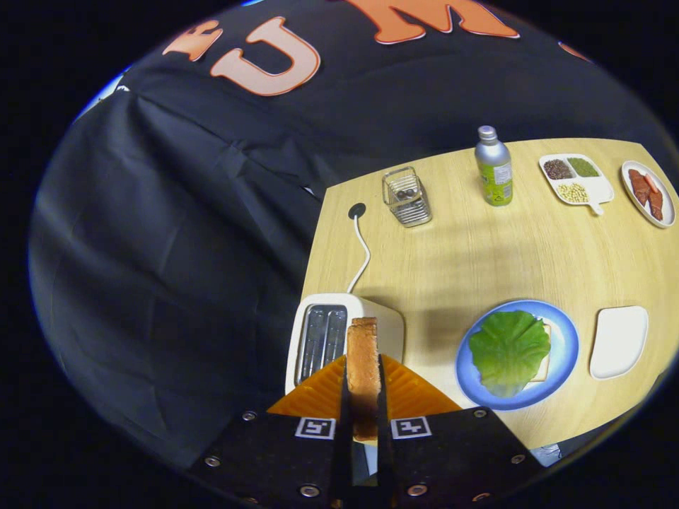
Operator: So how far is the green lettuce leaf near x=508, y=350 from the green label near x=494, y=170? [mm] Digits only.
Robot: 324
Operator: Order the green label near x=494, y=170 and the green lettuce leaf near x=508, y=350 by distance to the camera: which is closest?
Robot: green lettuce leaf
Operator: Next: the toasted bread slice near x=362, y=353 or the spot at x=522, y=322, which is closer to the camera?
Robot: toasted bread slice near x=362, y=353
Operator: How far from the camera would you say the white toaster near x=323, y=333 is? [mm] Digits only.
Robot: 312
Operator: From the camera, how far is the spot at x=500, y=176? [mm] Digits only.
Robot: 297
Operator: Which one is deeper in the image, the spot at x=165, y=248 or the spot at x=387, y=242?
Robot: spot at x=165, y=248
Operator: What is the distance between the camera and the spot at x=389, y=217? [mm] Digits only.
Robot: 546
